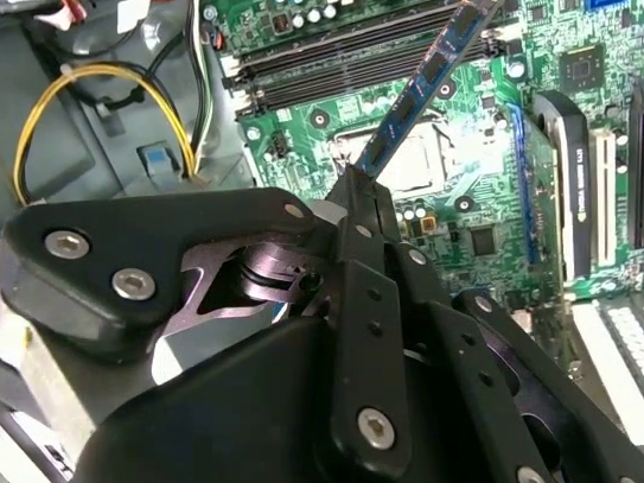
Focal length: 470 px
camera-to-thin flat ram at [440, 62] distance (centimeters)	16.2
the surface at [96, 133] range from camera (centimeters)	32.0
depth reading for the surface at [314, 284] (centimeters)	11.7
